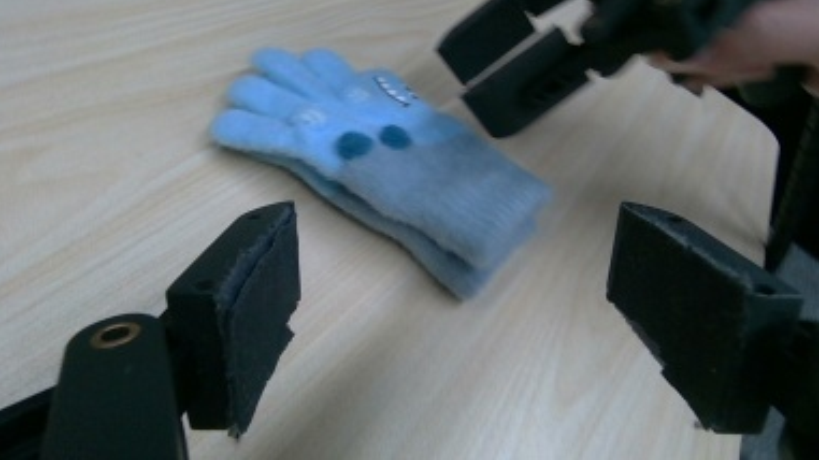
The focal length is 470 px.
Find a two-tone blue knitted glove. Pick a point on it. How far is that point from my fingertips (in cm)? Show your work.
Where the fingertips would meet: at (454, 233), depth ≈ 11.4 cm
Two-tone blue knitted glove: at (334, 121), depth ≈ 18.2 cm
Forward = object depth - fingertip depth = 18.2 - 11.4 = 6.8 cm
Right of the fingertips ≈ -4.1 cm
Down from the fingertips ≈ -3.9 cm
Straight-line distance = √(forward² + right² + down²) = √(6.8² + (-4.1)² + (-3.9)²) = 8.8 cm
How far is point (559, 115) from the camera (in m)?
0.285
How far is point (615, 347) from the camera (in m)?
0.191
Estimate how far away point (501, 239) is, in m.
0.173
